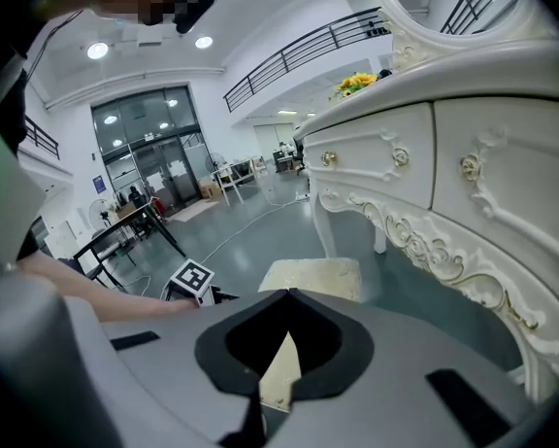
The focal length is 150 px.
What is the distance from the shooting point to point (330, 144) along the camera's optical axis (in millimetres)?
271

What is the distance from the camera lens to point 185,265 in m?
0.27

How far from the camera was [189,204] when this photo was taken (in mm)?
4623

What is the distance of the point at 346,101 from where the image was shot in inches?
6.41

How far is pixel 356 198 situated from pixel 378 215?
0.06m

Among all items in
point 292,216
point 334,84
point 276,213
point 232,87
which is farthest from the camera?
point 232,87

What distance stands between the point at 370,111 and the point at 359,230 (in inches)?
41.50

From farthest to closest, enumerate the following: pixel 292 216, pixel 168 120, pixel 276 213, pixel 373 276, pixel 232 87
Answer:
1. pixel 232 87
2. pixel 168 120
3. pixel 276 213
4. pixel 292 216
5. pixel 373 276

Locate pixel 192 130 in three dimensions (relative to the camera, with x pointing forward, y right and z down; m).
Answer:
(4.273, -3.118, -3.253)

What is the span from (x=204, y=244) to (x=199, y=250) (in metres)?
0.12

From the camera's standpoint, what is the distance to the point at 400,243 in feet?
0.59

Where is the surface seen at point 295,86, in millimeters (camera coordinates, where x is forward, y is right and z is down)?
(3086, 388, -3723)

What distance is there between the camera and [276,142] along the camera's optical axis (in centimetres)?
591.9

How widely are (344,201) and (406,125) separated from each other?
21.8cm

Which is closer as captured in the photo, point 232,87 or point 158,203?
point 158,203

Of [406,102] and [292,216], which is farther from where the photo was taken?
[292,216]

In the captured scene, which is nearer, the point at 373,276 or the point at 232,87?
the point at 373,276

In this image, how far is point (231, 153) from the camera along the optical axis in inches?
200.60

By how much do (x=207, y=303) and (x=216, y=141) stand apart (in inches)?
229.17

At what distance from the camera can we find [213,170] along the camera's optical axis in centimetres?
486.5

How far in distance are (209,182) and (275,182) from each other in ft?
7.90

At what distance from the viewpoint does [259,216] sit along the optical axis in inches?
78.23

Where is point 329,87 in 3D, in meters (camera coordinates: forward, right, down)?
(3.286, 1.455, -4.092)
